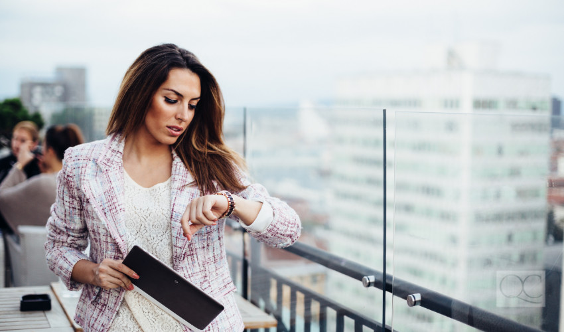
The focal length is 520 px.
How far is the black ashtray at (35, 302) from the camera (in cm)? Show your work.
Endpoints: (20, 303), (51, 302)
Actual size ≈ 11.4 cm
Apparent size = √((51 − 20)² + (303 − 302)²) = 31 px
Depth = focal length × actual size / apparent size = 520 × 11.4 / 31 = 191.2 cm
